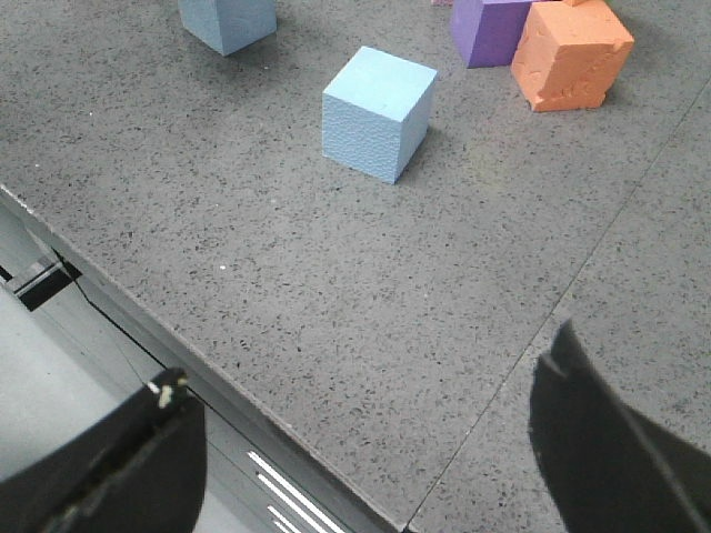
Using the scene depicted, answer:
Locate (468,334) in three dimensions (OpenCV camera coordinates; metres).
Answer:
(0.070, 0.049, 0.329)

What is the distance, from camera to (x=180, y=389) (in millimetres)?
103

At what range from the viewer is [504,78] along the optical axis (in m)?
0.480

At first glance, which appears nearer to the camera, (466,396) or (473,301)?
(466,396)

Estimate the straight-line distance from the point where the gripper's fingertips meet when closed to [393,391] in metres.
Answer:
0.196

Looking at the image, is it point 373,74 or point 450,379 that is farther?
point 373,74

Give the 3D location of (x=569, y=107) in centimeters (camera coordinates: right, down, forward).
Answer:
(18.0, -12.1, 45.5)

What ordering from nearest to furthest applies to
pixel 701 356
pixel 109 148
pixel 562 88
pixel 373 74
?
pixel 701 356, pixel 373 74, pixel 109 148, pixel 562 88

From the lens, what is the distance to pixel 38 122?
0.418 meters

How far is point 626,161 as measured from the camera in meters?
0.425

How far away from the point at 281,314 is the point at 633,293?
0.735 ft

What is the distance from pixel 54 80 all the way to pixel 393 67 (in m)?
0.278

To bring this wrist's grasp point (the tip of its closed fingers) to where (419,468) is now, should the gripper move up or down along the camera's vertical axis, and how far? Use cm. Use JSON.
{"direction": "down", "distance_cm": 7.8}

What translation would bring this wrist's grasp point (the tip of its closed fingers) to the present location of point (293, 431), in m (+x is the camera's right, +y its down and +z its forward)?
(-0.034, 0.062, 0.175)

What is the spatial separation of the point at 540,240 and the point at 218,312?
218 millimetres

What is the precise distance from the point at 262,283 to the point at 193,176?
0.107 metres

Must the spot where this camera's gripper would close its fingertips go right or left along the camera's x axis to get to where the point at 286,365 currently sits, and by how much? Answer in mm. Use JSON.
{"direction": "left", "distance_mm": 41}

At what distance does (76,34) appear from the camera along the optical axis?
1.589 ft

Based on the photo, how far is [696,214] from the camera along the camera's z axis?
396 millimetres

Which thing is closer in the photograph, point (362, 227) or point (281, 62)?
point (362, 227)

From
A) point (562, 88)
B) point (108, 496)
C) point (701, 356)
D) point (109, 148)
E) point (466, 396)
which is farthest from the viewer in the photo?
point (562, 88)

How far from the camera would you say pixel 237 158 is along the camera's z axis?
40.7 centimetres

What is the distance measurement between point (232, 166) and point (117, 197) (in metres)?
0.082

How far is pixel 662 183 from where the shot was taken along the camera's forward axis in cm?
41.3

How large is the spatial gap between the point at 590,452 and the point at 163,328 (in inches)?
11.05

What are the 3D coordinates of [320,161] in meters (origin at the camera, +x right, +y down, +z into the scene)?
(-0.024, -0.069, 0.409)

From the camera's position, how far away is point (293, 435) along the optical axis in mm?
291
